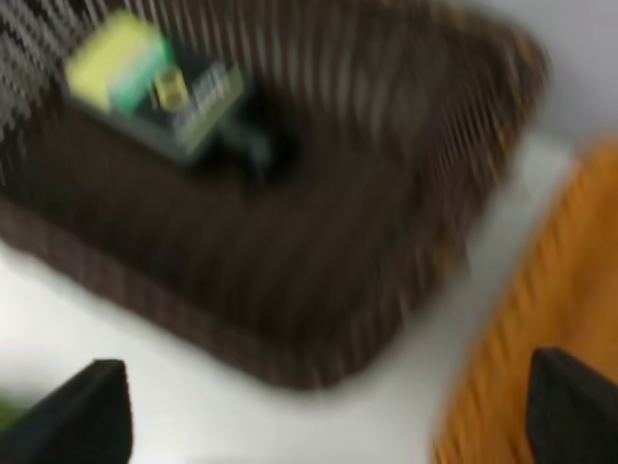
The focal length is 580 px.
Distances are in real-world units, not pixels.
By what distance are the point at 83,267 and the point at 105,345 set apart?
0.065 m

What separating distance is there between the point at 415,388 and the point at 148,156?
210mm

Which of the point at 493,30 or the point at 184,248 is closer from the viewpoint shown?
the point at 493,30

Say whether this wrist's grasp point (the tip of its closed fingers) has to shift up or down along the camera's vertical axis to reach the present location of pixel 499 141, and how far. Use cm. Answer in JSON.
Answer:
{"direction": "up", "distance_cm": 7.3}

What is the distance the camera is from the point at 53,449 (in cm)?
9.5

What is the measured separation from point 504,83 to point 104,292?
0.208m

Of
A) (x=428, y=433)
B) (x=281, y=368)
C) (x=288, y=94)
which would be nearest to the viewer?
(x=281, y=368)

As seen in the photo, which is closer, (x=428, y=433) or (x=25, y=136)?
(x=428, y=433)

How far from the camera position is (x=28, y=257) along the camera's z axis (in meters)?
0.286

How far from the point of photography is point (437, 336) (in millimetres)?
313

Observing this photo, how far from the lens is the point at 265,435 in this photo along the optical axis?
0.984 feet

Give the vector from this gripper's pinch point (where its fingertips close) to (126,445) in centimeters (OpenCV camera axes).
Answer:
(-4.3, 1.4, 0.6)

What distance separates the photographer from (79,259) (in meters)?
0.278

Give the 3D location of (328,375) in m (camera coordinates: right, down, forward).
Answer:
(0.009, 0.060, 0.251)

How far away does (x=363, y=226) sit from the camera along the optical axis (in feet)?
1.096

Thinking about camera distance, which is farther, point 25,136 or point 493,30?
point 25,136

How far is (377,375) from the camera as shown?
30.7cm

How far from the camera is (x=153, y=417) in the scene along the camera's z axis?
30.6 centimetres

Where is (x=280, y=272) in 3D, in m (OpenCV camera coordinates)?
(-0.015, 0.020, 0.328)

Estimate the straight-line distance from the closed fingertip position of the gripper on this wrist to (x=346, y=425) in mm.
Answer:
192

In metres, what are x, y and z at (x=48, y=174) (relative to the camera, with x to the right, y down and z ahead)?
(-0.160, -0.038, 0.363)

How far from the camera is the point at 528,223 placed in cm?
33.4

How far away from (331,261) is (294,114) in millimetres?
93

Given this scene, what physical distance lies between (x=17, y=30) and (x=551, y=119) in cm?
33.0

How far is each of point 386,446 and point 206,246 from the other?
0.479 ft

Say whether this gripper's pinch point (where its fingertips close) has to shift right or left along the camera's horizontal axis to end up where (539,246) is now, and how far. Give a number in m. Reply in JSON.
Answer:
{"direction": "right", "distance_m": 0.096}

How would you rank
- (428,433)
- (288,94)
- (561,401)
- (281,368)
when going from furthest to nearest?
(288,94) → (428,433) → (281,368) → (561,401)
